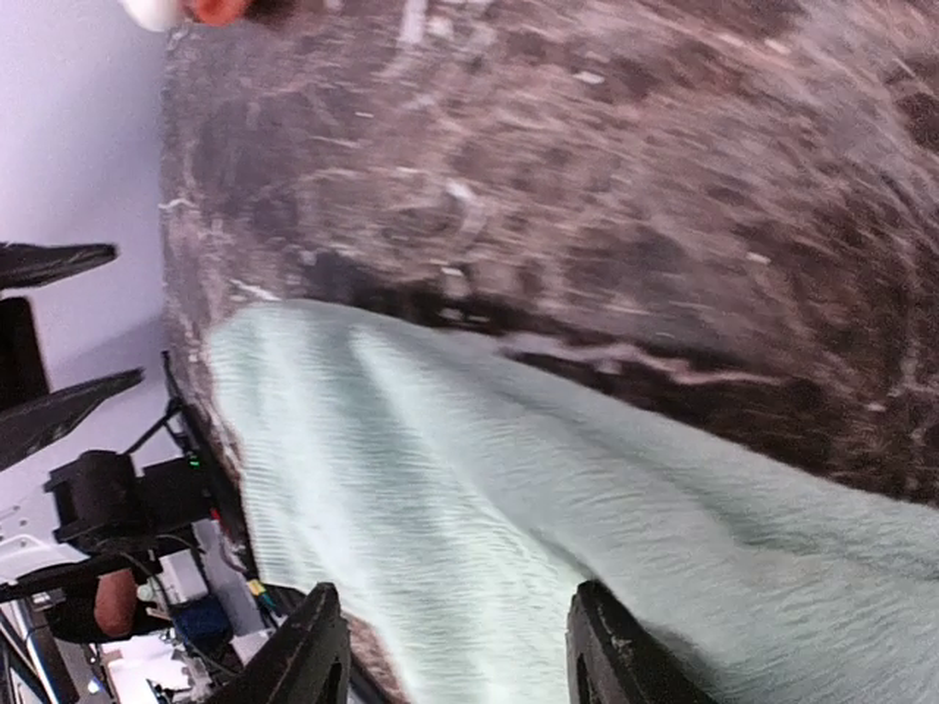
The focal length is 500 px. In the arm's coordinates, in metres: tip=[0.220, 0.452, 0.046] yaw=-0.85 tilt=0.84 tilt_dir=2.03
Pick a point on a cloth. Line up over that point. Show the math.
Cloth: at (437, 477)
Where the gripper would land: (543, 551)
Offset right in the picture ≈ -0.036 m
Offset up in the picture ≈ 0.008 m
Picture right, in the arm's axes = (cos(yaw), sin(yaw)) = (cos(-0.85), sin(-0.85)) = (0.660, -0.751)
Picture up, in the arm's axes = (-sin(yaw), cos(yaw)) = (0.751, 0.660)
Move = offset right * picture right + offset up * picture up = -0.036 * (0.660, -0.751) + 0.008 * (0.751, 0.660) = (-0.018, 0.032) m
Goal = tip + move = (0.220, 0.452) + (-0.018, 0.032) = (0.202, 0.484) m
Length of the move = sqrt((-0.018)^2 + 0.032^2) = 0.037 m
Lined up already (within 0.02 m)? 0.037 >= 0.02, so no
